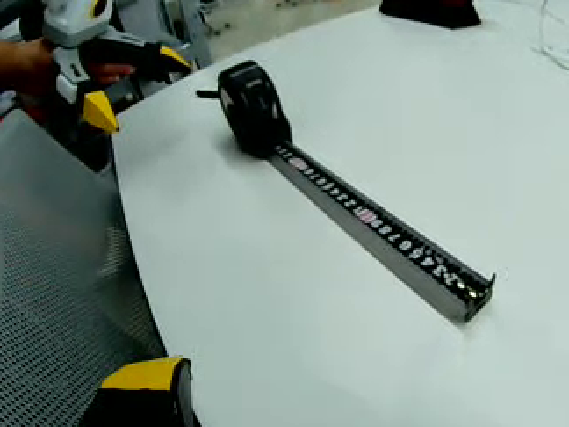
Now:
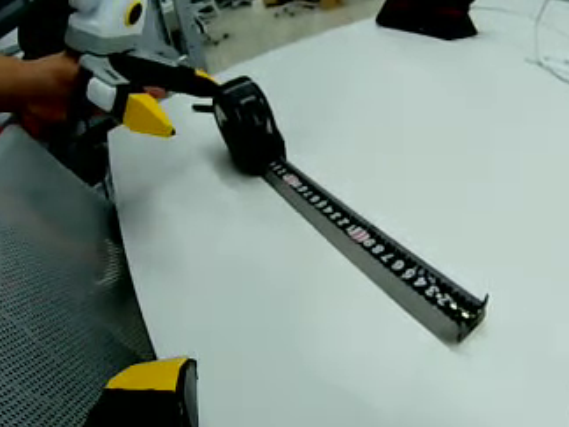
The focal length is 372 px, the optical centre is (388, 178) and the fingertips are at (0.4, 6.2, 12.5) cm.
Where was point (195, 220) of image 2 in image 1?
[200, 203]
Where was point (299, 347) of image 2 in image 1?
[305, 327]
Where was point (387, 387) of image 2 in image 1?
[394, 368]
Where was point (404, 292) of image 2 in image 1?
[412, 272]
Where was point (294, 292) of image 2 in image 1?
[300, 273]
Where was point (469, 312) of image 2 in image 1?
[477, 291]
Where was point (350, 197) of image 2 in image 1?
[356, 179]
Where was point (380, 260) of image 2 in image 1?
[387, 241]
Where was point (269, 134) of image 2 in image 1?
[275, 118]
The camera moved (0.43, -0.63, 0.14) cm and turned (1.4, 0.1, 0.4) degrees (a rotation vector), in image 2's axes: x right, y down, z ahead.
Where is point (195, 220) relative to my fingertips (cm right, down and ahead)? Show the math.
Match in image 1: (200, 203)
Lens distortion: too large to triangulate
Depth: about 29.3 cm
Right of the camera: about -16.8 cm
Down from the camera: about 3.6 cm
From the fingertips = (right, down, depth) - fingertips = (-16.8, 3.6, 29.3) - (0.4, 6.2, 12.5) = (-17.2, -2.6, 16.8) cm
Between the fingers? no
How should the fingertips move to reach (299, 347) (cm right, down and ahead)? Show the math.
Match in image 1: (305, 327)
Lens distortion: too large to triangulate
Depth: about 20.0 cm
Right of the camera: about -5.2 cm
Down from the camera: about 10.0 cm
From the fingertips = (right, down, depth) - fingertips = (-5.2, 10.0, 20.0) - (0.4, 6.2, 12.5) = (-5.6, 3.8, 7.5) cm
Between the fingers? no
